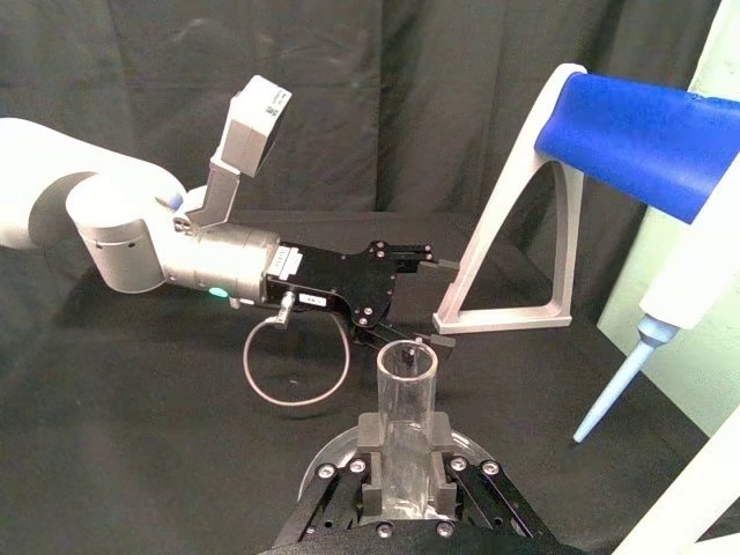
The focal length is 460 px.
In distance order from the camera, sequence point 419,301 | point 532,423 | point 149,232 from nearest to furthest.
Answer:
1. point 149,232
2. point 532,423
3. point 419,301

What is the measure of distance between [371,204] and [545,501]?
56.1 centimetres

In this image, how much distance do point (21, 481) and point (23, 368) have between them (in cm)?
12.9

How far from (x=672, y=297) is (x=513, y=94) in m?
0.58

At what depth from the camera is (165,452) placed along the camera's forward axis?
1.115 feet

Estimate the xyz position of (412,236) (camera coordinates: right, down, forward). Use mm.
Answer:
(68, -67, 724)

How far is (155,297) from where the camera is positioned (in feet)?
1.68

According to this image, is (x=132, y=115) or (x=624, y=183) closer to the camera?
(x=624, y=183)

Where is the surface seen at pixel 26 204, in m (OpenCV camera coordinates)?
(-0.255, -0.055, 0.335)

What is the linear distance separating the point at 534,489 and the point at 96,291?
0.49 metres

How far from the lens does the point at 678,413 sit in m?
0.42

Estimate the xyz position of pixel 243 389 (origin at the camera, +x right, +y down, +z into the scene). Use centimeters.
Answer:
(-11.1, 9.8, 40.2)

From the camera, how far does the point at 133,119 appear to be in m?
0.69

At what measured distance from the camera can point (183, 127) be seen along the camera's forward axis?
0.71m

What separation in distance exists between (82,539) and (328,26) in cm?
64.9

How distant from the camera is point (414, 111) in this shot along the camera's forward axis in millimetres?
733

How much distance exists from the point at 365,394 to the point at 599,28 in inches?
26.10

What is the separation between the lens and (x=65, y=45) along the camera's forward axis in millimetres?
640

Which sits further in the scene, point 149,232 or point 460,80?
point 460,80

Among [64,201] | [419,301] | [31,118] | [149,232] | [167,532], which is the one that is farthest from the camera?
[31,118]

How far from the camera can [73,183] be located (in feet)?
1.18

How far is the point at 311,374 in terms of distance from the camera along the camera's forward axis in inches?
16.70

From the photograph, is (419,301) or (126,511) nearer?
(126,511)
